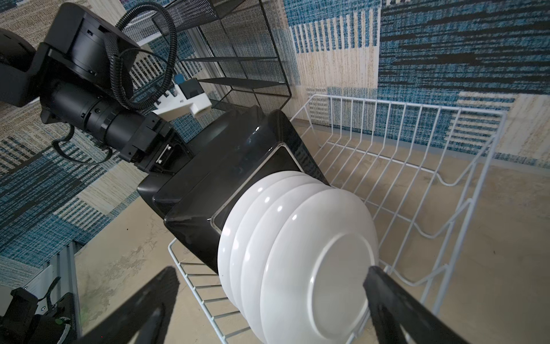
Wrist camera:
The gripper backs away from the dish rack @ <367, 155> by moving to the left.
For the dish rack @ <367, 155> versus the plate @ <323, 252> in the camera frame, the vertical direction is up.
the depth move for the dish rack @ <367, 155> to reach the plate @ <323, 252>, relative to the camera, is closer
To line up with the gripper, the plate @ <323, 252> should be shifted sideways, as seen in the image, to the left.
